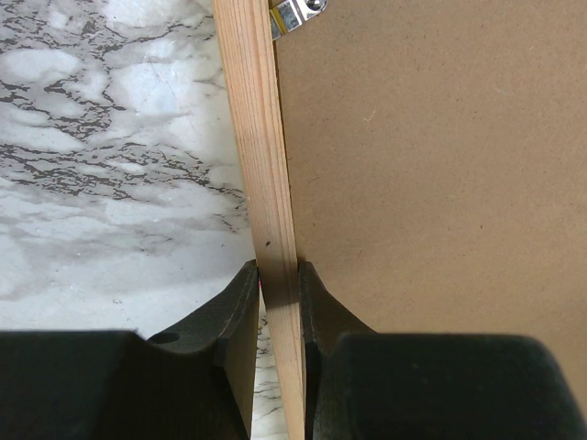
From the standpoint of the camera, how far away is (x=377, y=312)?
17.6 cm

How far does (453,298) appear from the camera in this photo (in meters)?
0.180

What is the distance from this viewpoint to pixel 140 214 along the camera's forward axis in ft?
0.454

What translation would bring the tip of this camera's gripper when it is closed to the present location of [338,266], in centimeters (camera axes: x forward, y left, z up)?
(1.1, -2.6, 0.0)

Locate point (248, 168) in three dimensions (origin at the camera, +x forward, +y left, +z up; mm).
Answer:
(125, 17, 19)

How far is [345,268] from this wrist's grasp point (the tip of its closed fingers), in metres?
0.031

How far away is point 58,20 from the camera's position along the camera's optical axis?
10.5cm

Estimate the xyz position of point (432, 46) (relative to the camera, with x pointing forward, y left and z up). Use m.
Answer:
(0.122, -0.047, 0.061)

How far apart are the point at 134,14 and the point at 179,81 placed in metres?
0.022

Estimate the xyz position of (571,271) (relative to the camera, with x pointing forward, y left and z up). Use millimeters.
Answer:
(187, -145, -25)

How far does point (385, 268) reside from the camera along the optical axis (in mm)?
164

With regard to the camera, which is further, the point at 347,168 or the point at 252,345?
the point at 347,168

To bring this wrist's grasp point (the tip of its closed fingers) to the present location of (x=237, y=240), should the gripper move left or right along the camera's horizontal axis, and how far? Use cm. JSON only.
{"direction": "left", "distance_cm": 1.8}

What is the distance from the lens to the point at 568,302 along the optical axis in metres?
0.198

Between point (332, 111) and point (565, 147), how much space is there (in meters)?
0.103

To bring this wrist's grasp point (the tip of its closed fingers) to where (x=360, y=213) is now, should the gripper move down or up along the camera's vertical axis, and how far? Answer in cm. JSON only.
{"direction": "up", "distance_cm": 2.4}

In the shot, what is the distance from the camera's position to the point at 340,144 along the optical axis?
5.29 inches

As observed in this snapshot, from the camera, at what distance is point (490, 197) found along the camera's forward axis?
0.155 metres

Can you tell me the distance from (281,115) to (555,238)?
148mm

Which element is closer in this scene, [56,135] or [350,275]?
[56,135]

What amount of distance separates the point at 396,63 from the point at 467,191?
0.205ft

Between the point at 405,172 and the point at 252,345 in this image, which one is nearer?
the point at 252,345

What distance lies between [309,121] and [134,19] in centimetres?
6.3

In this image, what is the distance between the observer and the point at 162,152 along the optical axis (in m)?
0.129

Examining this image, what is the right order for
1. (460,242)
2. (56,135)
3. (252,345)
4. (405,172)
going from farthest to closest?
(460,242), (405,172), (56,135), (252,345)

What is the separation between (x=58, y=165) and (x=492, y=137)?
0.162 meters

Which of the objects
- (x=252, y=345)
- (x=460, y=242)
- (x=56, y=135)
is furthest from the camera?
(x=460, y=242)
